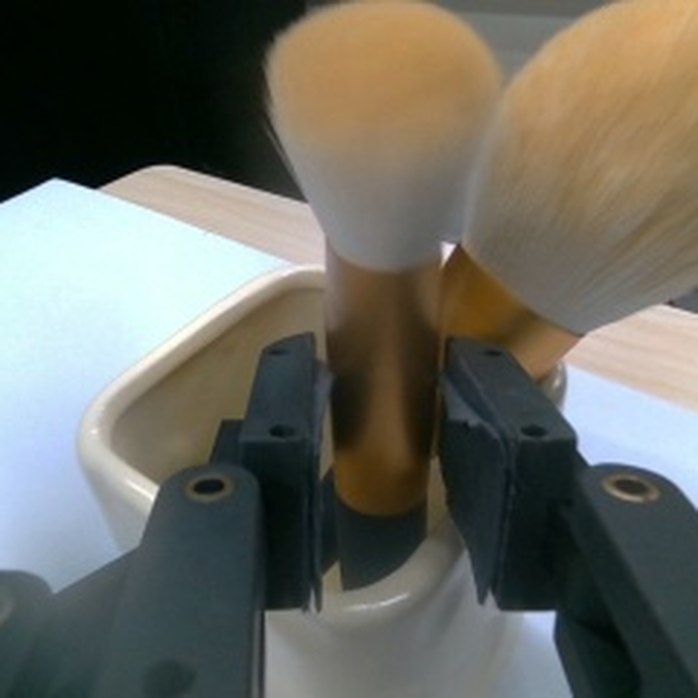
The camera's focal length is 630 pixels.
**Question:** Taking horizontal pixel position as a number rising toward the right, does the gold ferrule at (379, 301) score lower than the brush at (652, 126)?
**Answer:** yes

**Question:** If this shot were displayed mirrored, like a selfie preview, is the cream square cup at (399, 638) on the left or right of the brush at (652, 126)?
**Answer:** right

